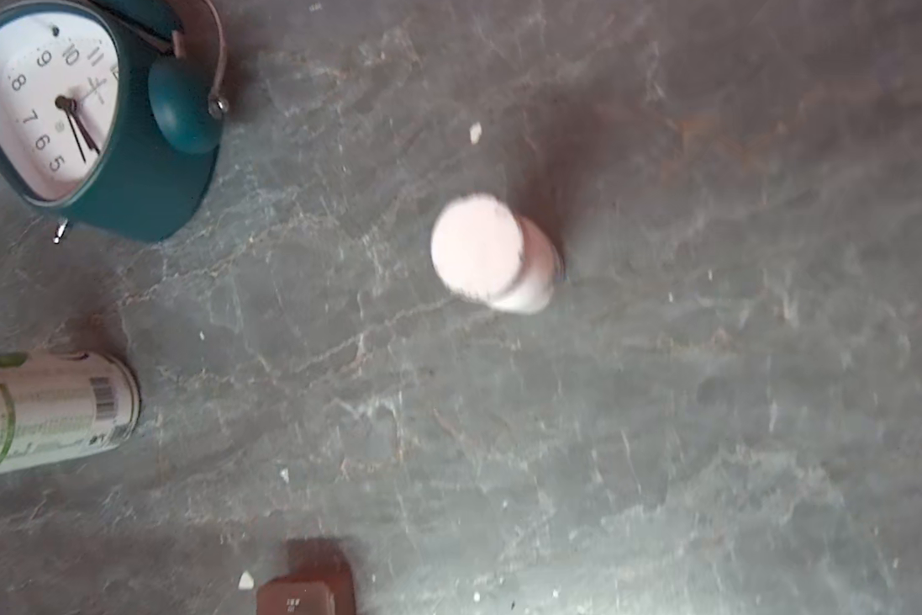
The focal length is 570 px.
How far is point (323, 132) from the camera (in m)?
0.272
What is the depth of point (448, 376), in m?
0.267
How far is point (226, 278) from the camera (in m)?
0.287
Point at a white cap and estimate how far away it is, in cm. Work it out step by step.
Pixel: (478, 240)
Edges: (431, 248), (524, 248)
Size in the image = 524 − 431 = 93 px
True size ≈ 3.1 cm
Depth = focal length × true size ÷ size in the image = 570 × 3.1 ÷ 93 = 19.0 cm
